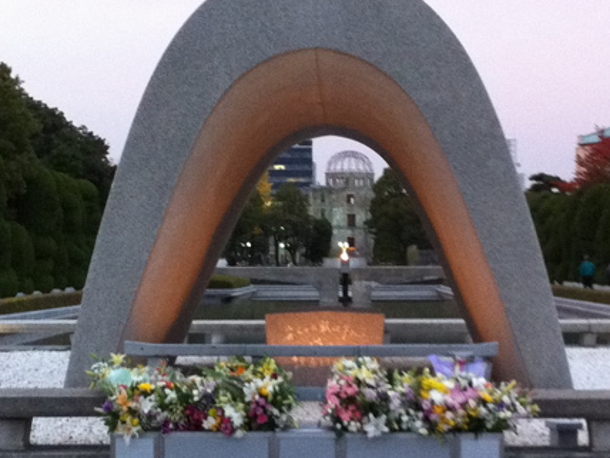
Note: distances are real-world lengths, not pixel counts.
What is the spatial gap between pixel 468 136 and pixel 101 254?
105 inches

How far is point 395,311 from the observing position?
89.8 feet

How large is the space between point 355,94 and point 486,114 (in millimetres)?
1495

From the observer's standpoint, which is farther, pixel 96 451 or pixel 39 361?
pixel 39 361

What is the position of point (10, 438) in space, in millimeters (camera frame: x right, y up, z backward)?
(-1558, -1109, -5356)

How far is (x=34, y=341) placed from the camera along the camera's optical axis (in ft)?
56.3

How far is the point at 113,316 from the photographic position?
6.97 meters

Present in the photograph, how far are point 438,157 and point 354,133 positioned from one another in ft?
9.05

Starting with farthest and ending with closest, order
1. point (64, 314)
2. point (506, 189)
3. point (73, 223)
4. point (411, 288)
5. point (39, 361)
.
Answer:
point (411, 288) > point (73, 223) > point (64, 314) > point (39, 361) > point (506, 189)

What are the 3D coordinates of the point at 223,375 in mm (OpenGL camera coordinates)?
(-416, -748, -5103)

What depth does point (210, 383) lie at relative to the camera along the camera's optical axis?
5028 millimetres

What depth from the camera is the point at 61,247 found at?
103 ft

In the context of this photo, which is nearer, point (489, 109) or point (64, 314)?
point (489, 109)

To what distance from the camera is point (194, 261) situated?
8.97 m

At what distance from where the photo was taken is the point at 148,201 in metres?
6.88

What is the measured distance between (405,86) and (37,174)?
2601 cm

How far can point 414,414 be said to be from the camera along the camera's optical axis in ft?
16.0

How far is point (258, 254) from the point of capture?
7549cm

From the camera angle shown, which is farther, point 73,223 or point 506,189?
point 73,223

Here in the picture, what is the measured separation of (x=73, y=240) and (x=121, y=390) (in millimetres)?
28359

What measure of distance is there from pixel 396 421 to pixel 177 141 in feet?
9.47

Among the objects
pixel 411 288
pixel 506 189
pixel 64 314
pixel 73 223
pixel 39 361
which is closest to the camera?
pixel 506 189

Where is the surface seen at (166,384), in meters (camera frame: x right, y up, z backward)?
(-0.70, -0.78, -5.06)
